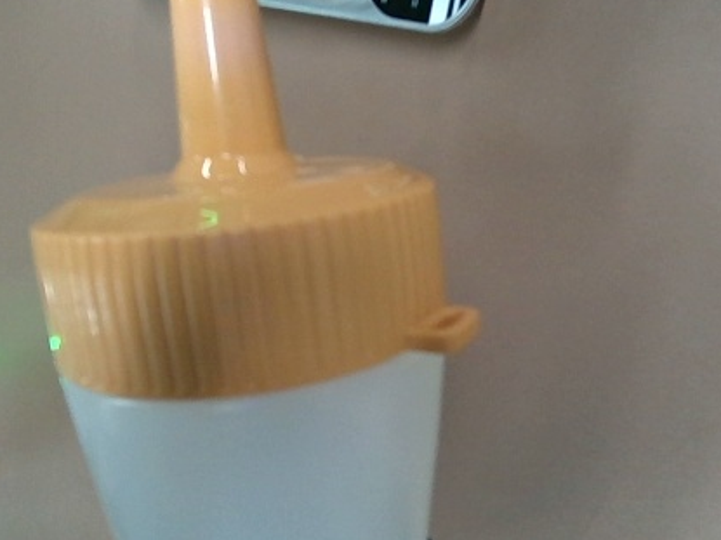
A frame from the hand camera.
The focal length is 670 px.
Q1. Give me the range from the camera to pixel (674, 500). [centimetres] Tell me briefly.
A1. Pixel (674, 500) sits about 28.1cm away.

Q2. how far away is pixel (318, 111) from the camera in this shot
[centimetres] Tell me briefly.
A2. That's 34.0cm.

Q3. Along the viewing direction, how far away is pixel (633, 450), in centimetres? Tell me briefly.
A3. Maybe 28.7cm.

